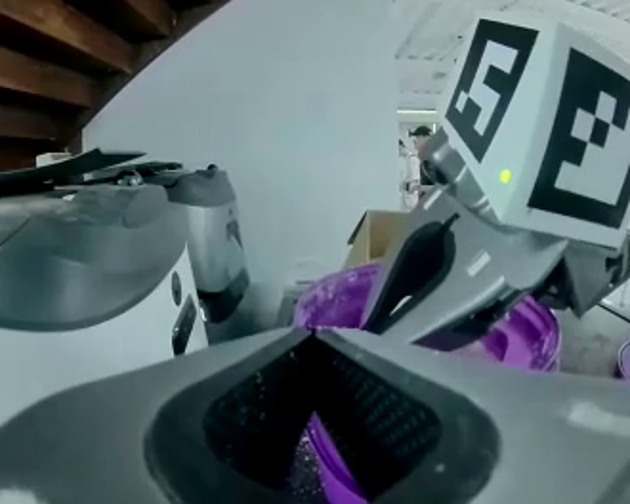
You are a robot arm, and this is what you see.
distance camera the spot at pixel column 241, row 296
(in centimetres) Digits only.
115.0
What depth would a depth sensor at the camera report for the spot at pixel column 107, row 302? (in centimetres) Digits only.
25.8
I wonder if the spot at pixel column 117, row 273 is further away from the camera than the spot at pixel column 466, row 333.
Yep.
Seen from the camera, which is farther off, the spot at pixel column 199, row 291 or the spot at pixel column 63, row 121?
spot at pixel column 63, row 121
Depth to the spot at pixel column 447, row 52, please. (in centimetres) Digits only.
281.2
